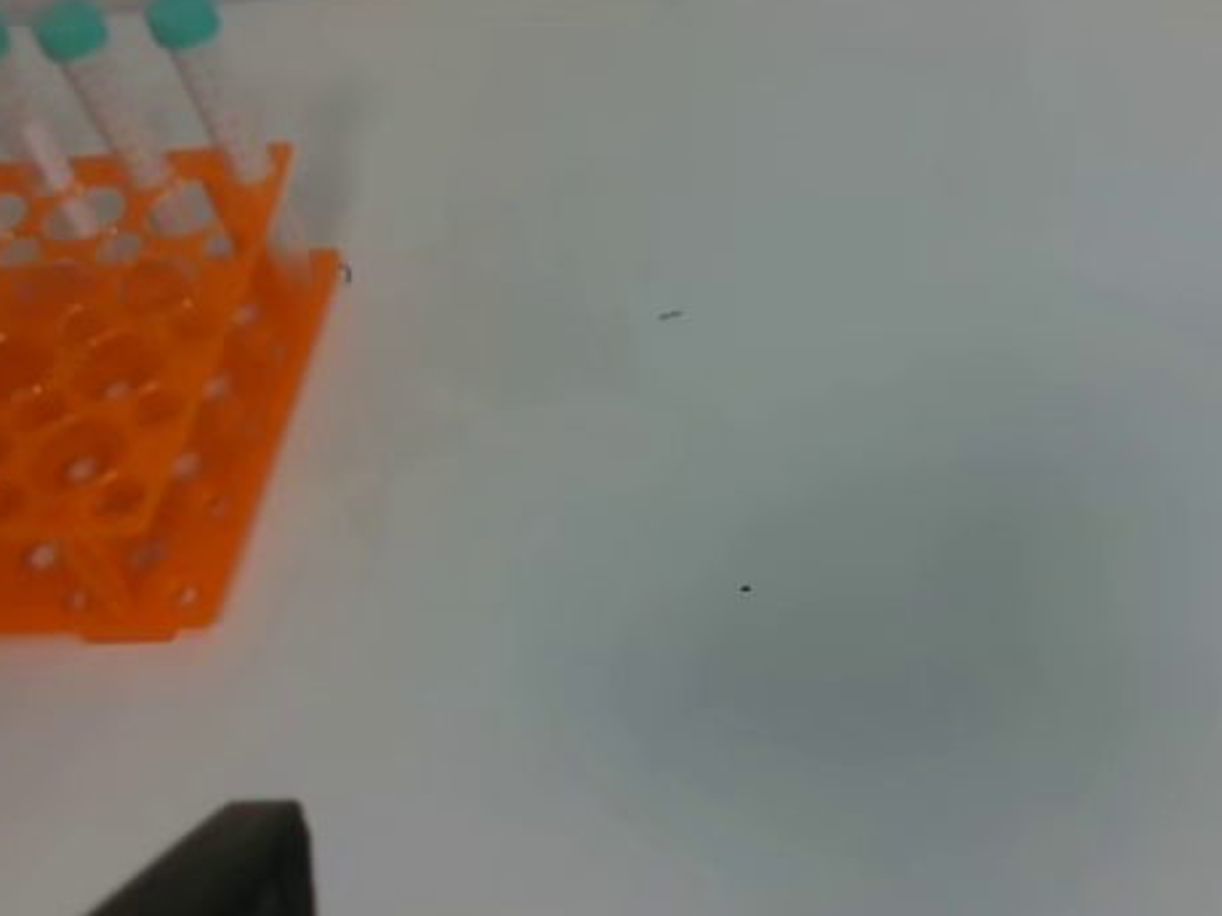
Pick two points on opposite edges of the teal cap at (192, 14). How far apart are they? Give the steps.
Real size ≈ 2.0 cm
Endpoints: (151, 25), (215, 9)
Size in the image = √((215 − 151)² + (25 − 9)²) = 66 px
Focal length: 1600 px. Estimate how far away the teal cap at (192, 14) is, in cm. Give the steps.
Depth = focal length × real size / size in the image = 1600 × 2.0 / 66 = 48.5 cm
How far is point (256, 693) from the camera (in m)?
0.467
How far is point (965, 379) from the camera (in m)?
0.512
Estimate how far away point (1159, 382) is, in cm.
49.9
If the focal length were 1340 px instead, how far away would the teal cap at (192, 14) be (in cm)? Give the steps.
Depth = focal length × real size / size in the image = 1340 × 2.0 / 66 = 40.6 cm
